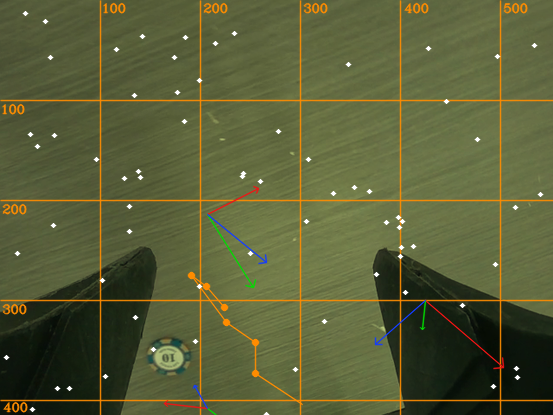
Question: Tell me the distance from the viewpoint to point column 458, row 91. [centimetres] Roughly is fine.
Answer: 29cm

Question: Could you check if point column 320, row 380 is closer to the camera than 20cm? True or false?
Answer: False

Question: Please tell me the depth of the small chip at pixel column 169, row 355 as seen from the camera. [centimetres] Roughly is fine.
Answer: 35cm

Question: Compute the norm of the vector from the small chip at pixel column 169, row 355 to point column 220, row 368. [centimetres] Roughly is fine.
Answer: 5cm

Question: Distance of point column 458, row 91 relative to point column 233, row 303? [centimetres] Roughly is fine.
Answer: 26cm

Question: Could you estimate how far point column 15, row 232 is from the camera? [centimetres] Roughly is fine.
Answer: 31cm

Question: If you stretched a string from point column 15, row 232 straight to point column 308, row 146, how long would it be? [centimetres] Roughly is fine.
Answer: 25cm

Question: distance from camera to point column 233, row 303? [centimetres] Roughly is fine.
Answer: 34cm

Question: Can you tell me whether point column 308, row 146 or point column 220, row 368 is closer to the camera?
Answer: Point column 308, row 146

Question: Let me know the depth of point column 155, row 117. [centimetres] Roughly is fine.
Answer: 28cm

